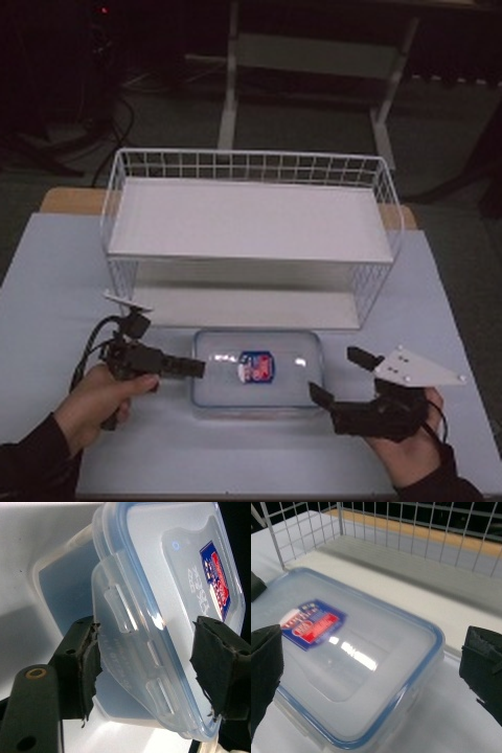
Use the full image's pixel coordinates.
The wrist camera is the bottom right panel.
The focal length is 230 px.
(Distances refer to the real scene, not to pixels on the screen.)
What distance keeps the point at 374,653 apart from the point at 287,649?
0.070 meters

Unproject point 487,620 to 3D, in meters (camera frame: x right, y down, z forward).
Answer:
(0.128, -0.008, 0.280)

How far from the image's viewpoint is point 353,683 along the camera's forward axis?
0.154 meters

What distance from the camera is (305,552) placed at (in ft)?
1.396

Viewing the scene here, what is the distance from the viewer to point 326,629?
186mm

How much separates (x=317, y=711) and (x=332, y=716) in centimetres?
1.1

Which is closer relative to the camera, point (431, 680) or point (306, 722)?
point (306, 722)

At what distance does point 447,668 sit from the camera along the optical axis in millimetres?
246

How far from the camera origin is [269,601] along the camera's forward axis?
220 millimetres

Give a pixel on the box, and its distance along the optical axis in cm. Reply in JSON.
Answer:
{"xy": [353, 659], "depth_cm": 16.8}

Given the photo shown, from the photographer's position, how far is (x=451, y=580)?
0.341 meters

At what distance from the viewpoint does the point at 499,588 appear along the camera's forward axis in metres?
0.325

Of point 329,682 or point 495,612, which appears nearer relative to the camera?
point 329,682

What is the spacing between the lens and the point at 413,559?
38.7 cm

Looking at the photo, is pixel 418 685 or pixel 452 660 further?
pixel 452 660

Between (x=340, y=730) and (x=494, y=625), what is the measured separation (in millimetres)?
217

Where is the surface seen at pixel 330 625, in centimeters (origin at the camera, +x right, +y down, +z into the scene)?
(-3.9, -0.1, 19.0)

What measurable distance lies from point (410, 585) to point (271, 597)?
0.631 feet
